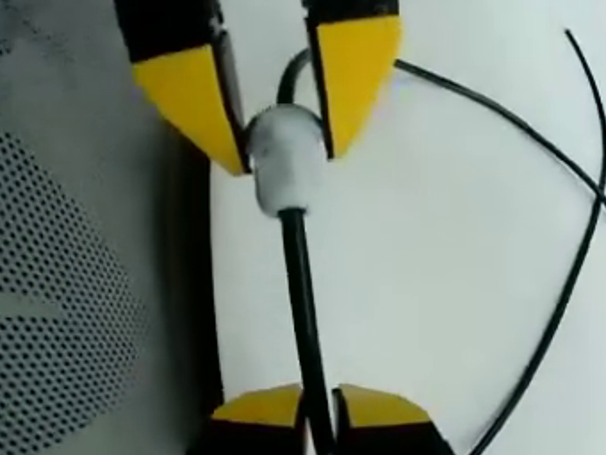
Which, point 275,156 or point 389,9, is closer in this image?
point 389,9

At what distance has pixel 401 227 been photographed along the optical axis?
0.206 metres

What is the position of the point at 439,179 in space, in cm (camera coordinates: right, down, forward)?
(8.4, -3.0, 22.1)

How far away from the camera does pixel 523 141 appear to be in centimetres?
25.1

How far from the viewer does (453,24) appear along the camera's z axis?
0.890ft

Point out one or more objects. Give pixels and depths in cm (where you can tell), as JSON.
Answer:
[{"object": "gland", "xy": [278, 159], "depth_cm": 9.8}, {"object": "cable", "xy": [305, 307]}]

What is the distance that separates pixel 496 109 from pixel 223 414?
0.272 m

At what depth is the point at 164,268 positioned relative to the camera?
0.180 m

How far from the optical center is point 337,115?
97 mm

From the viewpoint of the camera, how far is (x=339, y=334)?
182mm

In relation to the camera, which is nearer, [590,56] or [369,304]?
[369,304]

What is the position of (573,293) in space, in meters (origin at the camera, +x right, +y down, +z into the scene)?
(0.199, 0.050, 0.225)

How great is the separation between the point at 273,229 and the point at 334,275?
0.039m

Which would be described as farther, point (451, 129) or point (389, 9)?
point (451, 129)

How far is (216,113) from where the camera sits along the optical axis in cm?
9.1

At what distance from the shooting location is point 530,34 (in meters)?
0.303

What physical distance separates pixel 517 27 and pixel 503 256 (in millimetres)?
254

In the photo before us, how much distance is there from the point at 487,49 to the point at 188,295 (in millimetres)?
301
